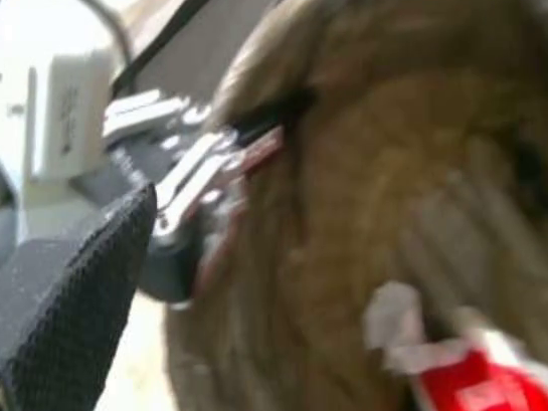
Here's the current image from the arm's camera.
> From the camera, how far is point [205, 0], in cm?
88
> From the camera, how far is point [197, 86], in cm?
96
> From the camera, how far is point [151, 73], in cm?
89
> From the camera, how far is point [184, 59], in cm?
93
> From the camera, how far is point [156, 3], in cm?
81
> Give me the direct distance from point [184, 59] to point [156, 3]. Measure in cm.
12
